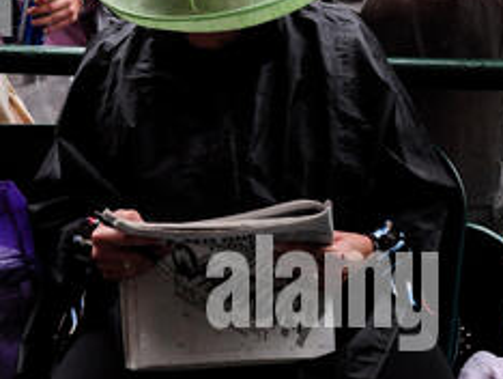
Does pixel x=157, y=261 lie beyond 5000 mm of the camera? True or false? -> False.
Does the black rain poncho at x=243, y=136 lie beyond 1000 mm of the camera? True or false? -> True.
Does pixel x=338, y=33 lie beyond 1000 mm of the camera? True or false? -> True.
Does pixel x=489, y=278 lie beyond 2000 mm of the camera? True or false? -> True.
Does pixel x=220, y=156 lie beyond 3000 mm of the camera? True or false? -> False.
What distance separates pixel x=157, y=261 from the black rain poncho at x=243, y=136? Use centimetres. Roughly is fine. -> Approximately 27 cm.
